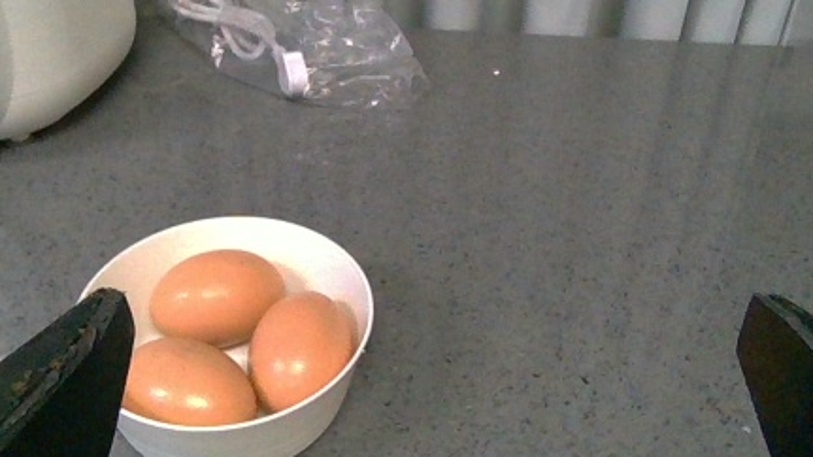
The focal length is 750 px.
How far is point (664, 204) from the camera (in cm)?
45.2
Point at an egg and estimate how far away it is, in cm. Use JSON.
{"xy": [215, 295], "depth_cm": 31.5}
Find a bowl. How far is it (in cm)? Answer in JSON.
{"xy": [312, 263], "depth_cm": 34.2}
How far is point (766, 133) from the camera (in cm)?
53.3
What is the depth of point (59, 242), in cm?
40.9
